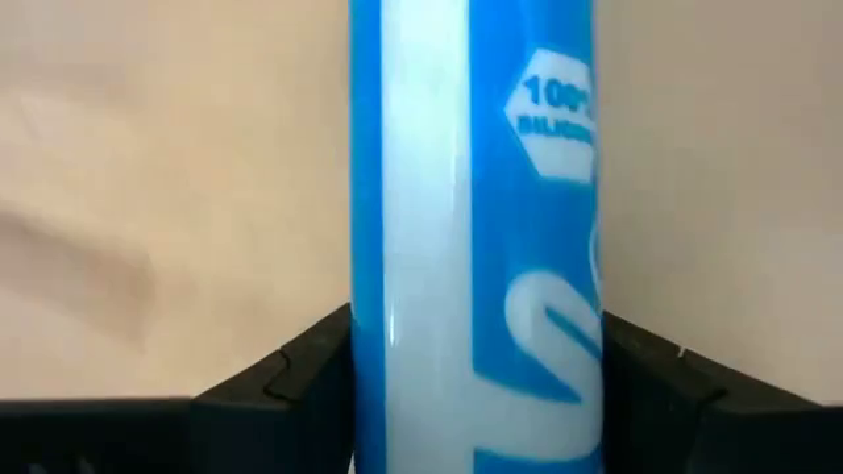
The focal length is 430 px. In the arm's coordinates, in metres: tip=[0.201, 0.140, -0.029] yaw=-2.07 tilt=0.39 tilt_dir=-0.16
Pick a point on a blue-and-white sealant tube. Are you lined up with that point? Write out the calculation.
Blue-and-white sealant tube: at (478, 324)
Going straight down, the gripper lands at: (464, 312)
Offset right in the image ~ 0.004 m
Offset up in the image ~ 0.005 m (as if seen from straight overhead; perspective puts the point's pixel below the landing spot)
Image right, in the arm's axes = (cos(yaw), sin(yaw)) = (cos(-2.07), sin(-2.07)) = (-0.479, -0.878)
Image up, in the arm's axes = (-sin(yaw), cos(yaw)) = (0.878, -0.479)
Move = offset right * image right + offset up * image up = 0.004 * (-0.479, -0.878) + 0.005 * (0.878, -0.479) = (0.002, -0.006) m
Target = tip + move = (0.201, 0.140) + (0.002, -0.006) = (0.203, 0.134) m
Distance to move = sqrt(0.002**2 + (-0.006)**2) = 0.006 m
Lined up (within 0.02 m)? 0.006 < 0.02, so yes
